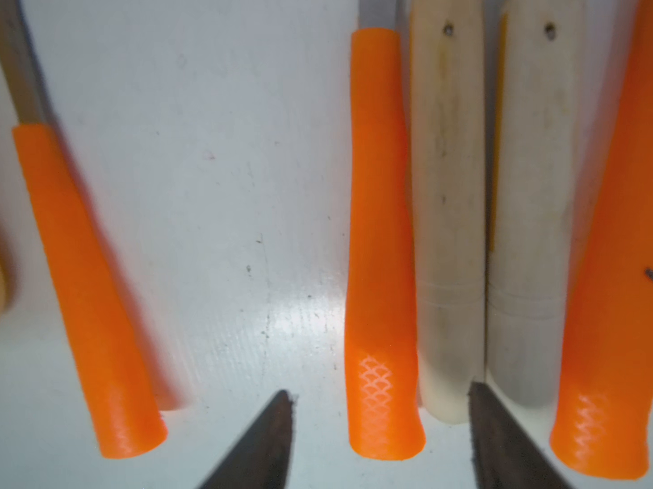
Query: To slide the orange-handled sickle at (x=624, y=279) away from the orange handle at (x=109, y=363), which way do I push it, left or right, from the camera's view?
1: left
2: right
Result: 2
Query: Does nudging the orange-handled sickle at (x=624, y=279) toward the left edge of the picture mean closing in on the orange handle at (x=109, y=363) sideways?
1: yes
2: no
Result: 1
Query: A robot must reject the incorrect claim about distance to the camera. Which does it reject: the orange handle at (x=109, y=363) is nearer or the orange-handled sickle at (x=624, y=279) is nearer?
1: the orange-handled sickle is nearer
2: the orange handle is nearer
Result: 2
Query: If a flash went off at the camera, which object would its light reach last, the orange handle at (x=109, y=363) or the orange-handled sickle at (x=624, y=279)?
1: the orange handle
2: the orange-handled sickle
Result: 1
